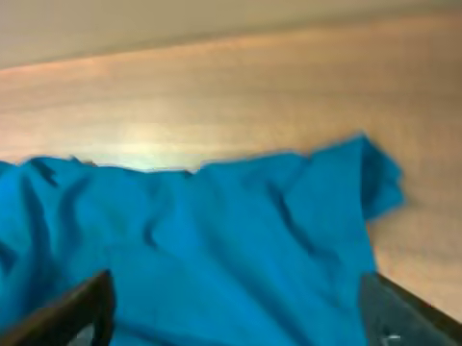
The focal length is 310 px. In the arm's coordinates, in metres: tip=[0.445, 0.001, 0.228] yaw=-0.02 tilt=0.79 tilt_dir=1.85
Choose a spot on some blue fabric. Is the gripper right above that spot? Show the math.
Blue fabric: pixel (230, 244)
Going straight down, the gripper lands at: (308, 279)
Error right in the picture ≈ -0.081 m
Error up in the picture ≈ 0.033 m
Picture right, in the arm's axes = (cos(yaw), sin(yaw)) = (cos(-0.02), sin(-0.02)) = (1.000, -0.020)
Picture up, in the arm's axes = (-sin(yaw), cos(yaw)) = (0.020, 1.000)
Move = error right × picture right + error up × picture up = -0.081 × (1.000, -0.020) + 0.033 × (0.020, 1.000) = (-0.080, 0.035) m
Goal = tip + move = (0.445, 0.001) + (-0.080, 0.035) = (0.365, 0.036) m
Distance to move = √((-0.080)² + 0.035²) = 0.087 m
Lined up (within 0.02 m)? 0.087 ≥ 0.02, so no
